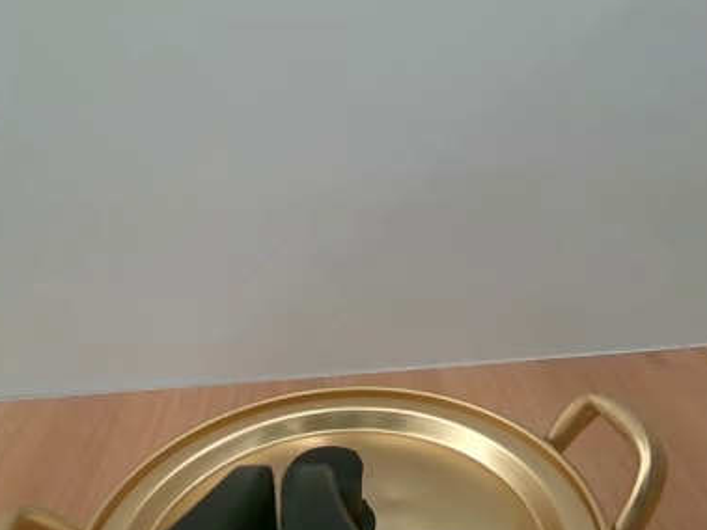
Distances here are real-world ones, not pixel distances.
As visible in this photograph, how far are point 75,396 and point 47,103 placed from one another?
0.584 ft

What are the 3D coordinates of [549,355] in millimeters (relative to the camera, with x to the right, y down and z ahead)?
(123, 57, 451)

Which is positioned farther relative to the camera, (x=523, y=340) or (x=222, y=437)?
(x=523, y=340)

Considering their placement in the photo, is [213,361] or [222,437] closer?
[222,437]

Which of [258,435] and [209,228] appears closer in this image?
[258,435]

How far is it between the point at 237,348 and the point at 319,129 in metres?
0.142

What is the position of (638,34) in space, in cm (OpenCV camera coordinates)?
(14.7, -11.8, 37.9)

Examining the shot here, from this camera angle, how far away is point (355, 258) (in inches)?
16.54

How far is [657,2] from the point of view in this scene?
373 millimetres

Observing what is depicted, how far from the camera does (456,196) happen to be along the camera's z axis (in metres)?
0.408

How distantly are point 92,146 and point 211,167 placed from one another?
0.206 ft

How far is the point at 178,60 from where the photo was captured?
37.3 centimetres

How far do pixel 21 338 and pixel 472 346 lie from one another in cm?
27.3

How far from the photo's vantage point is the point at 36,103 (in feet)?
1.237

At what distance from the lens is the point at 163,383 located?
446 mm

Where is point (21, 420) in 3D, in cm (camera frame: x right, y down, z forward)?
(-19.6, 9.2, 42.4)

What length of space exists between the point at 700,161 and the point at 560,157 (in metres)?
0.081

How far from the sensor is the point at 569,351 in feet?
1.480

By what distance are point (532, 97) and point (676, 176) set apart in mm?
97

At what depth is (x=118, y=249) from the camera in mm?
412

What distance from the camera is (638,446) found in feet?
0.741
